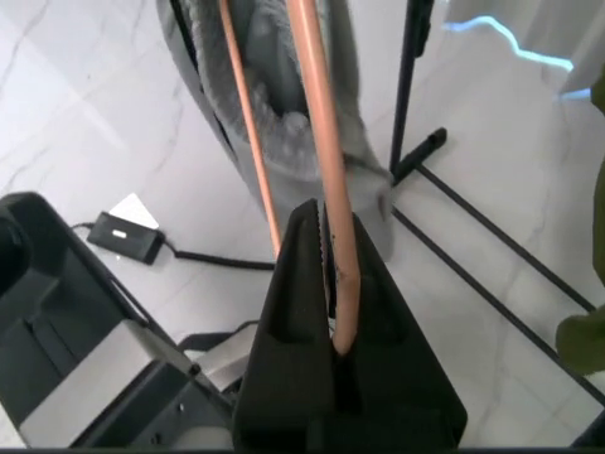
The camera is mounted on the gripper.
**Question:** How far away does the surface at column 8, row 27 sit from the point where this was shot? Use feet. Round it.
**Answer:** ~5 ft

**Question:** Could you figure out which of the surface at column 6, row 28 and the surface at column 455, row 130 is farther away?
**Answer:** The surface at column 6, row 28

**Question:** Of the surface at column 236, row 290 and the surface at column 371, row 46, which has the smaller depth?
**Answer:** The surface at column 236, row 290

**Question:** Identify the one closer to the camera: the surface at column 18, row 62 or the surface at column 90, row 356.
**Answer:** The surface at column 90, row 356

**Question:** What's the straight distance from the surface at column 455, row 130 over to the surface at column 90, row 356? Use feet. Round it.
**Answer:** ~4 ft

